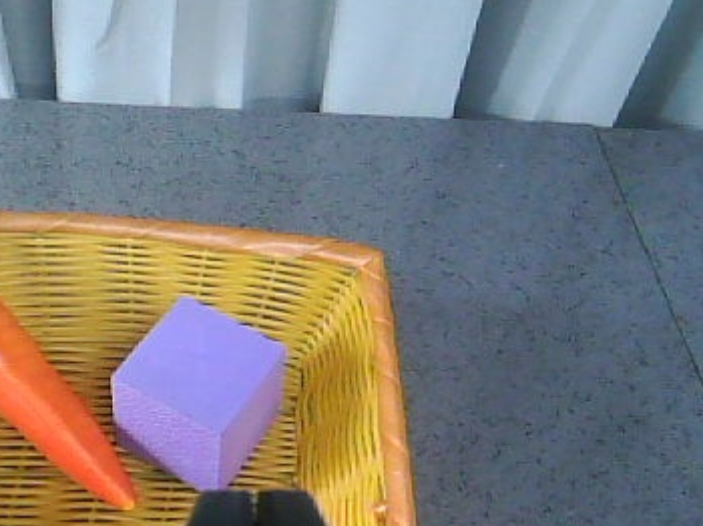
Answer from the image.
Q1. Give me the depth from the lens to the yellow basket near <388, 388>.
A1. Somewhere near 46.5cm.

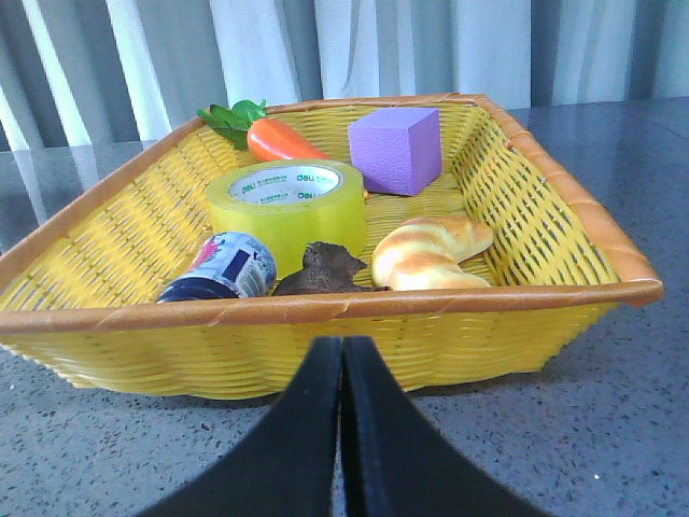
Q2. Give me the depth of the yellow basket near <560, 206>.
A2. Somewhere near 27.5cm.

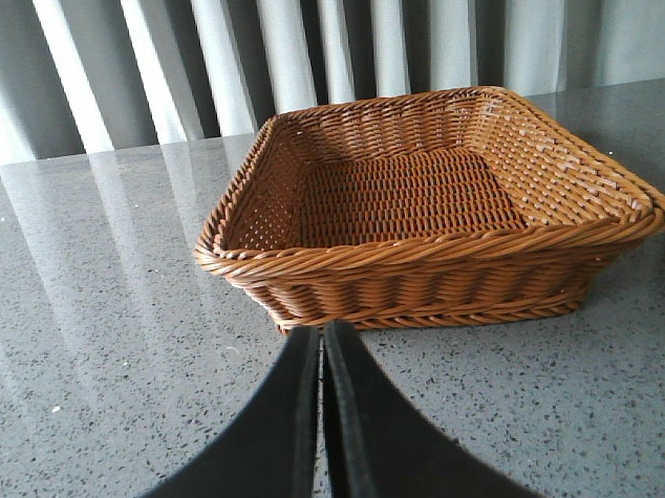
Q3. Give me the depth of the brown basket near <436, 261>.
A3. Somewhere near 24.8cm.

